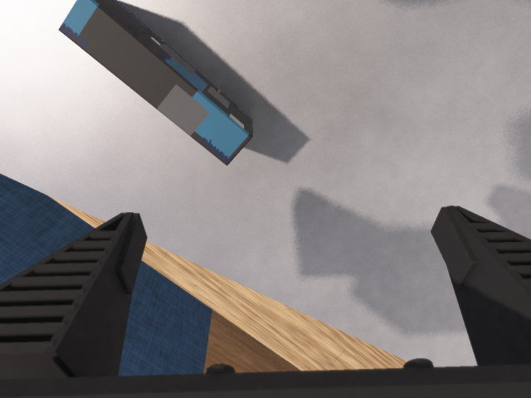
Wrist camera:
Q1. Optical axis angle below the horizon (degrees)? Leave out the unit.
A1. 66

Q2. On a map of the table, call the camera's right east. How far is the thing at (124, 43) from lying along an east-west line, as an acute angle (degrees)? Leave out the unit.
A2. 42

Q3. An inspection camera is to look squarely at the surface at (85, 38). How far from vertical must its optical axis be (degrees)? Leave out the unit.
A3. 0

